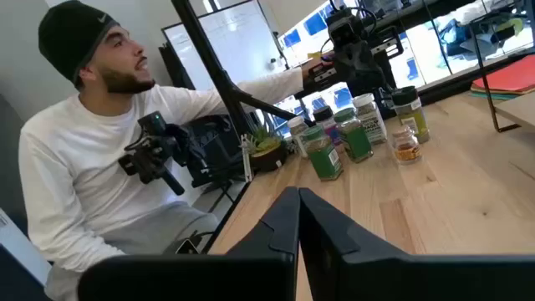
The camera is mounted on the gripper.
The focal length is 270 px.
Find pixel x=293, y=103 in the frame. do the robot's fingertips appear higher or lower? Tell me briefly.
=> In the frame, the robot's fingertips appear lower than pixel x=293, y=103.
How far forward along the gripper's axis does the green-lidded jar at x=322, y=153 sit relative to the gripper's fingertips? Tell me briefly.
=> About 38.9 centimeters.
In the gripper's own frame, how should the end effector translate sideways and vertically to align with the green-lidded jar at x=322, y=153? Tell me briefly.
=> The gripper should go 8.4 centimeters right and 13.0 centimeters down.
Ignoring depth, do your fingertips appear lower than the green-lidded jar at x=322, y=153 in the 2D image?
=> Yes.
